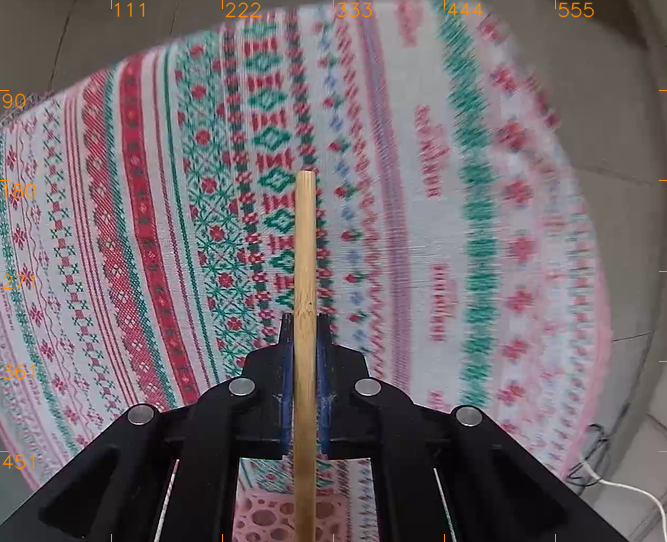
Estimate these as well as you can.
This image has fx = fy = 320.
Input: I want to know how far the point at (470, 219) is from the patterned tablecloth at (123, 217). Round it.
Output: Somewhere around 0.15m.
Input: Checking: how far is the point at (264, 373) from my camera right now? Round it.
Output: Approximately 0.09m.
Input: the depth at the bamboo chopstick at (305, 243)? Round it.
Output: Roughly 0.10m from the viewpoint.
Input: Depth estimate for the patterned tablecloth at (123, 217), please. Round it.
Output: The camera is 0.12m from the patterned tablecloth at (123, 217).
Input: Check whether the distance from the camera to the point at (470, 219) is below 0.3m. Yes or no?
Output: yes
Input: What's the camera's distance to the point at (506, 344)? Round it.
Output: 0.14m from the camera.
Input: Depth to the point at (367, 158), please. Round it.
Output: The camera is 0.12m from the point at (367, 158).
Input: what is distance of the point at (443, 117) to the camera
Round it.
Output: Roughly 0.11m from the viewpoint.
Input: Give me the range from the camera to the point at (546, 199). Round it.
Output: It's roughly 0.13m from the lens.
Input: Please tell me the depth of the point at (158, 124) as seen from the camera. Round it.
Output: About 0.11m.
